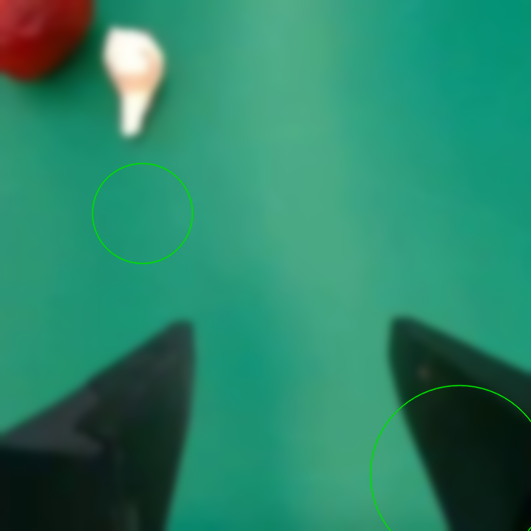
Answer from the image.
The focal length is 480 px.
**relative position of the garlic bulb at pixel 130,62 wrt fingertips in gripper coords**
8.2cm to the left, 7.1cm up and 24.7cm forward

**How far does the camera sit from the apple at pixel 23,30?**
Roughly 29.5cm

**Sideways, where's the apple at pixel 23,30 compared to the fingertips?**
14.6cm to the left

